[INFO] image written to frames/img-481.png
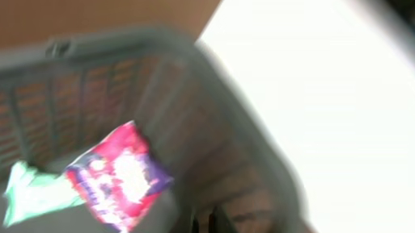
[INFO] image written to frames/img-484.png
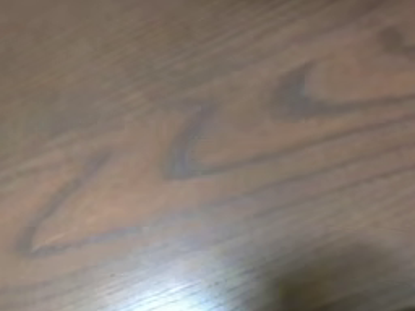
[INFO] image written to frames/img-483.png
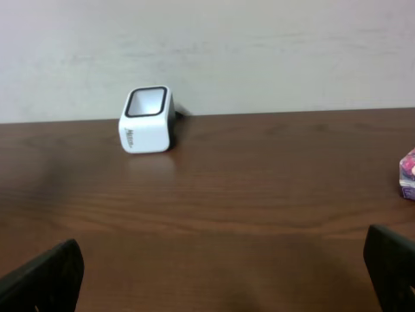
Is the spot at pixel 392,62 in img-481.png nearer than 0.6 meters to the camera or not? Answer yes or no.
Yes
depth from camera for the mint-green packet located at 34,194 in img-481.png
0.359 meters
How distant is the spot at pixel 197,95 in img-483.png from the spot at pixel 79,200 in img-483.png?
0.323 meters
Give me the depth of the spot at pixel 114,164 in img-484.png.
0.406 meters
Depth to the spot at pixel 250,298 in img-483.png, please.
0.255 meters
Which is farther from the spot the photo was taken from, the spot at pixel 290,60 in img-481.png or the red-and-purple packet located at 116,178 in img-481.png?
The spot at pixel 290,60 in img-481.png
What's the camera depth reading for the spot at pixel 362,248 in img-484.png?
0.393 meters
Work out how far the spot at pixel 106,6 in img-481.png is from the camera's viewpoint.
0.384 meters
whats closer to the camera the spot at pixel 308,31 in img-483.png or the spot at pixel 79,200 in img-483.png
The spot at pixel 79,200 in img-483.png
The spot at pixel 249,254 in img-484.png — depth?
0.397 meters
